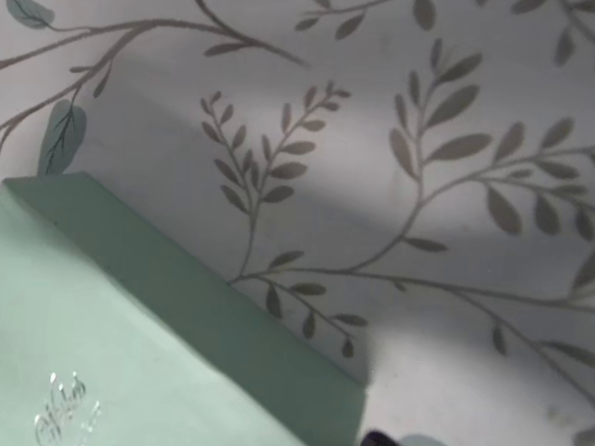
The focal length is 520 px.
Could you estimate how far the spot at pixel <497, 274> is from the camera, in centimeters? Return JSON.
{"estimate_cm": 12.7}
What's the depth of the spot at pixel <38, 28> in this frame, in centimeters? Return JSON.
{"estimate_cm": 14.1}
So is the spot at pixel <523, 77> further from the camera than 6 cm, would you say? Return JSON.
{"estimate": true}
Say how far the spot at pixel <523, 77> is from the spot at pixel <491, 71>. In centimeters, please. Return JSON.
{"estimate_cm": 0.5}
Using depth, how far is the spot at pixel <38, 28> from the spot at pixel <241, 34>, in centimeters? Return JSON.
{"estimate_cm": 6.6}
Guess how far the spot at pixel <241, 34> is from the lens. In centimeters, please. Return JSON.
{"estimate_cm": 13.0}
